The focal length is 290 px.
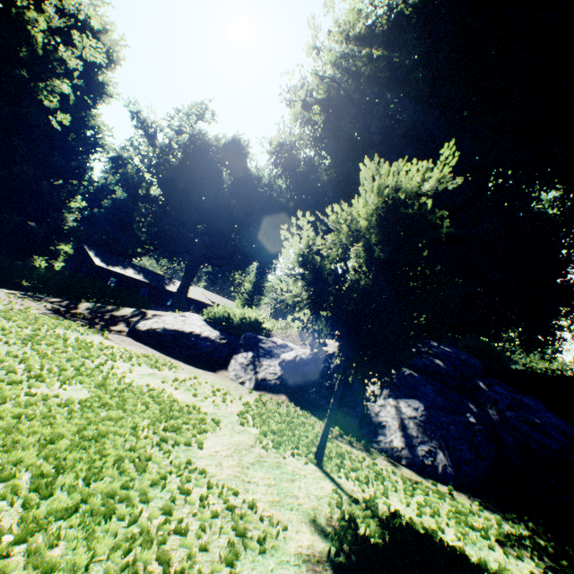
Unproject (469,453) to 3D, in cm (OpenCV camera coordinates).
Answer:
(376, 343, 592)

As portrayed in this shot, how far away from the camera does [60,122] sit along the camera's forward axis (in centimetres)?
2225

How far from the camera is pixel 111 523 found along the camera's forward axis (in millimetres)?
2080

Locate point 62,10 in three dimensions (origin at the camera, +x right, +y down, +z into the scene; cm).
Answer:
(-1679, -2068, 2145)

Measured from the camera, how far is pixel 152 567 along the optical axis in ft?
6.01

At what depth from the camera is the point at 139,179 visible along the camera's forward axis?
37469mm

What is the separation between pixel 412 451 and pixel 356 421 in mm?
1346

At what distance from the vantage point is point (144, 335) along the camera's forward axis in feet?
31.9

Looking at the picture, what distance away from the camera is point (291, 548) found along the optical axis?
248cm

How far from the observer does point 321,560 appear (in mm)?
2463

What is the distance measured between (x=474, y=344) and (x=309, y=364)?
8.75 m

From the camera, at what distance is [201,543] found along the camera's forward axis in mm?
2164

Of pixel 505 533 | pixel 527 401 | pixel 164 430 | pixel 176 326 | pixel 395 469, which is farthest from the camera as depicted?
pixel 176 326

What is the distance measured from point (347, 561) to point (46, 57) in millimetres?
28531

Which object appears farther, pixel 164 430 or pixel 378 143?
pixel 378 143

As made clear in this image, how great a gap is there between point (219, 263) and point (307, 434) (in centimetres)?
4150

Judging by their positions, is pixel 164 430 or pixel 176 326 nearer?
pixel 164 430

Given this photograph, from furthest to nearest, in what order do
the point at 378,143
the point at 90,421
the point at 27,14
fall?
the point at 378,143 > the point at 27,14 > the point at 90,421

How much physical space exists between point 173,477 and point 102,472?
66 cm

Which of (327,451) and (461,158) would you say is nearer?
(327,451)

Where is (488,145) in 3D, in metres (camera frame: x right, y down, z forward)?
(12.63, -8.86, 18.00)

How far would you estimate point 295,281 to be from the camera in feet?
14.3

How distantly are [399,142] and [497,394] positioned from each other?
22550 mm
